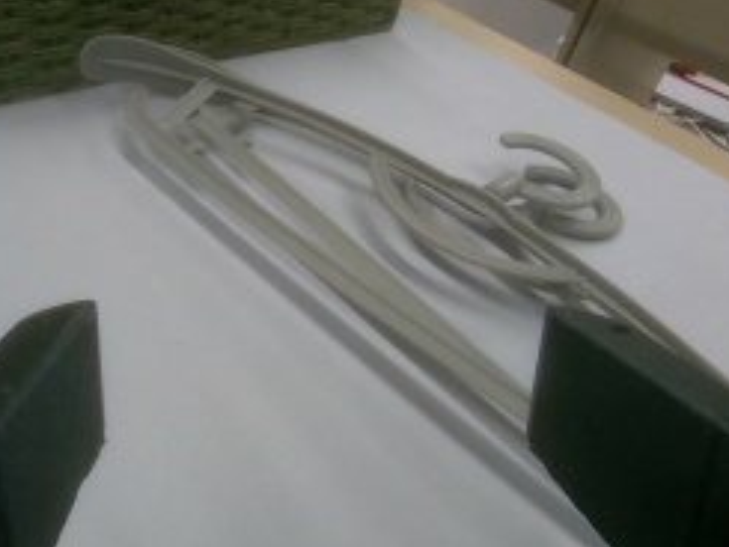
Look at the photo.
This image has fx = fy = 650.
> In this picture, how far from the camera is the surface at (227,277)?
11.0 inches
> Where along the depth axis is the surface at (495,117), counting from the camera?
17.9 inches
> Checking: how far is the surface at (626,13) from my camera right now?
70.1 inches
> Compute the depth of the surface at (200,295) in camera coordinates.
10.6 inches
> How much greater is the camera distance to the surface at (587,69) than to the surface at (578,197)?
64.5 inches
> Can you tell how far the surface at (1,66) is from the camera?
13.0 inches
> What is the Euclidean distance between the surface at (495,117) and the surface at (626,13)?
60.6 inches
